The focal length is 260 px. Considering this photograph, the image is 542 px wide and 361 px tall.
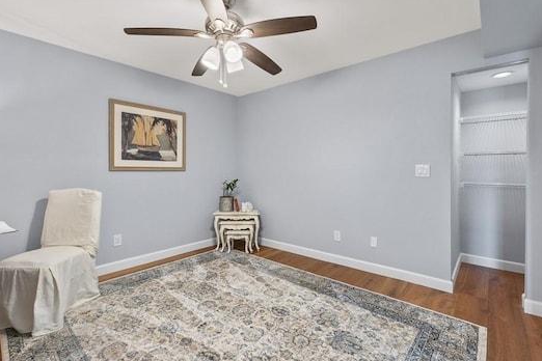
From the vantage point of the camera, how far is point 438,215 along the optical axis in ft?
8.42

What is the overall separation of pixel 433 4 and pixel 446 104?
92cm

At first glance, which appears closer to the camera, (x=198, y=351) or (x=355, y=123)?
(x=198, y=351)

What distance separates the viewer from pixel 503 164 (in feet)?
10.4

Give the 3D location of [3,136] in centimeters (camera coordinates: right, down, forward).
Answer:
(-235, -39, 222)

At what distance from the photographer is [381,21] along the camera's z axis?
6.95 feet

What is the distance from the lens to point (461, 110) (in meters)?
3.40

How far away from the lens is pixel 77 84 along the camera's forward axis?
261 centimetres

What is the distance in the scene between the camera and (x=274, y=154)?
386 centimetres

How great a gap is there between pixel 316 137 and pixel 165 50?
201cm

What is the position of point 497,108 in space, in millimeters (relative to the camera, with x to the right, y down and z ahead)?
(2723, -877, 3162)

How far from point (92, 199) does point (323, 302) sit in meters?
2.30

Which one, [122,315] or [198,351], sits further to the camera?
[122,315]

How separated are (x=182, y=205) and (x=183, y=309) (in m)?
1.67

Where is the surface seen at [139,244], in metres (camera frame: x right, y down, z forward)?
(-1.60, 0.76, 3.17)

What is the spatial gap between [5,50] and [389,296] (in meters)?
4.08

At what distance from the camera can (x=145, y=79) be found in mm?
3131

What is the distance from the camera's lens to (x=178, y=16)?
1.99 metres

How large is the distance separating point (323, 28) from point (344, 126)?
121 cm

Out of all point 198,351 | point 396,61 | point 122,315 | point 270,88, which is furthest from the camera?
point 270,88

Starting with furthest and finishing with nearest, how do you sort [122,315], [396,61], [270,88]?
[270,88], [396,61], [122,315]

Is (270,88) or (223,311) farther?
(270,88)

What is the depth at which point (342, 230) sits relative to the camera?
3.23 meters
